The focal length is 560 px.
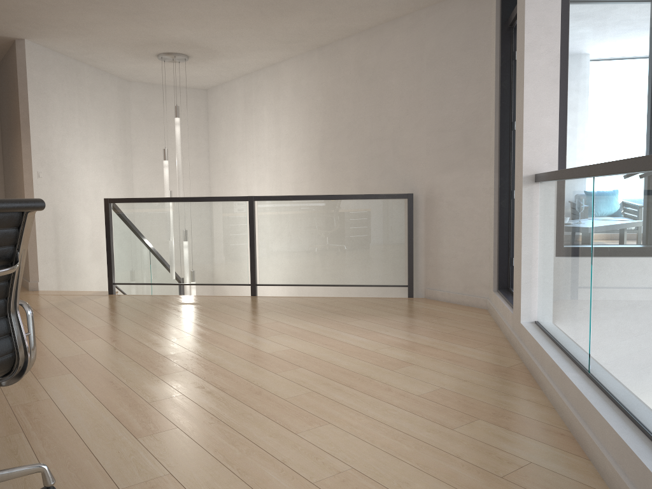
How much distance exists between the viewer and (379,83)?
575cm

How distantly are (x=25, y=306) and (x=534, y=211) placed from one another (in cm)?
274

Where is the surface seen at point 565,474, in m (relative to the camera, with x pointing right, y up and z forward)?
(0.84, -0.81, 1.98)

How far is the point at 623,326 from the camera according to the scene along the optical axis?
6.70 ft

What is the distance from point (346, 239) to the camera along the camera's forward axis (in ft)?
18.0

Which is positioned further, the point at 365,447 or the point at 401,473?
the point at 365,447

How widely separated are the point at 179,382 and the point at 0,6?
402cm

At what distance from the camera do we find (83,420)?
2532 millimetres

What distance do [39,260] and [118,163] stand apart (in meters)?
2.17

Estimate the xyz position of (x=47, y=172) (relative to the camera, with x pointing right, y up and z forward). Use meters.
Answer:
(-3.14, 0.81, 6.36)

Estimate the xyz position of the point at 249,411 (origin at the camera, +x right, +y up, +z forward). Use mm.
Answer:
(-355, -771, 2616)

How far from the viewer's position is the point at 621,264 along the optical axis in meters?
2.06

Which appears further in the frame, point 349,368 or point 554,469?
point 349,368

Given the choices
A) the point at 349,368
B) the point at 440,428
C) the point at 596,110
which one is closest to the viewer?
the point at 440,428

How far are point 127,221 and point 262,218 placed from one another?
1.43 m

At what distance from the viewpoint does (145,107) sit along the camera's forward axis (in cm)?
838

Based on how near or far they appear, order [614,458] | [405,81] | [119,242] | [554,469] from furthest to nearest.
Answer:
1. [119,242]
2. [405,81]
3. [554,469]
4. [614,458]

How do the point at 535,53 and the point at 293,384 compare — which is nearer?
the point at 293,384

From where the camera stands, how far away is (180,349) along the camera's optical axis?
369 cm

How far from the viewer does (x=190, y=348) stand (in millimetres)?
3722

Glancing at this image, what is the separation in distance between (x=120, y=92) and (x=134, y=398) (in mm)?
6234

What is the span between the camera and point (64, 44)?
624cm

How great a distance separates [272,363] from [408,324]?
1353 millimetres
